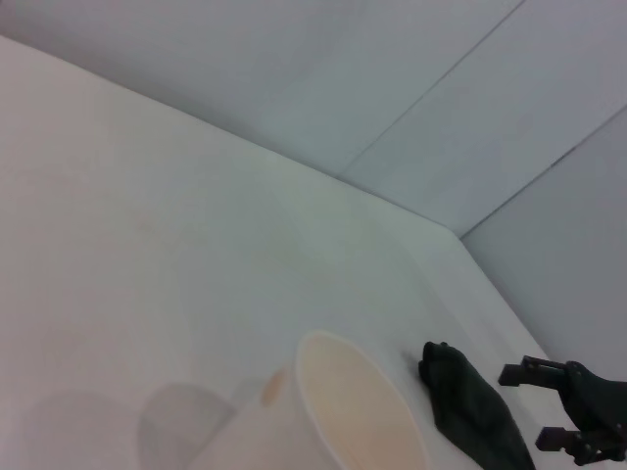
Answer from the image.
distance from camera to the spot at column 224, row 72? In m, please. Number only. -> 0.506
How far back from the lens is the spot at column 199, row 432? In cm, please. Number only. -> 27.8
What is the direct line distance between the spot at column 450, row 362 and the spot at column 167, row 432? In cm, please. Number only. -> 28.0
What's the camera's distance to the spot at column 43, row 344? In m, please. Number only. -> 0.248
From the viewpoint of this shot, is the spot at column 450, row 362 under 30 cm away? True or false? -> false
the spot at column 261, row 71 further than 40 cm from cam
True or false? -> true
